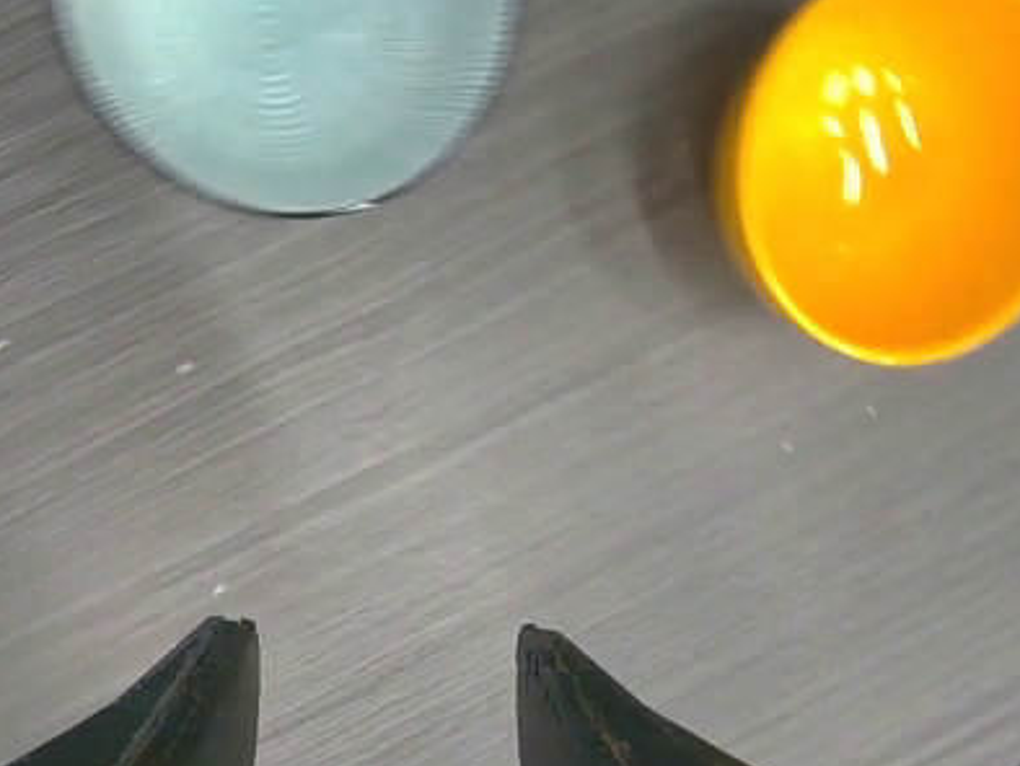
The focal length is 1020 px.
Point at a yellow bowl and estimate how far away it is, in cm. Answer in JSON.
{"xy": [907, 159], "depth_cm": 32.0}
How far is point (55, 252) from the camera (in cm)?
30.2
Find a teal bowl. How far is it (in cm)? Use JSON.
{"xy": [291, 45], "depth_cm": 28.9}
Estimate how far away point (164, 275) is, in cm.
31.0
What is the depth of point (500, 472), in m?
0.344
